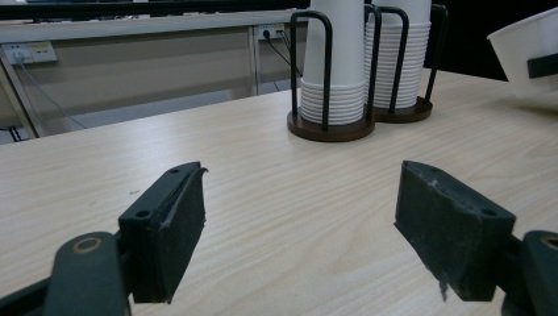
Question: Which lies at the greater depth: pixel column 211, row 274 or the cup holder at pixel column 358, row 123?
Answer: cup holder at pixel column 358, row 123

Question: How far into the scene is pixel column 456, row 232, counting from the camera? [centimeters] Number only.
Answer: 7.2

Question: what depth is pixel column 417, row 286 at
[centimeters] Number only.
Answer: 15.4

Question: Estimate, in the real 3D scene, the distance from pixel column 457, row 92 to the cup holder at pixel column 358, row 123. [centimeters] Number only.
Answer: 24.3

Question: how far away is pixel column 154, row 159 from the camera in this shot
[centimeters] Number only.
Answer: 29.4

Question: Is it the case that pixel column 208, row 36 is closer to the camera than pixel column 290, row 298? Reply YES or NO.
Answer: NO

Question: camera to pixel column 457, row 92 distance pls
[centimeters] Number only.
Answer: 45.7

Question: Calculate the distance from pixel column 290, row 298 to pixel column 154, row 159. [centimeters] Number only.
Answer: 20.9

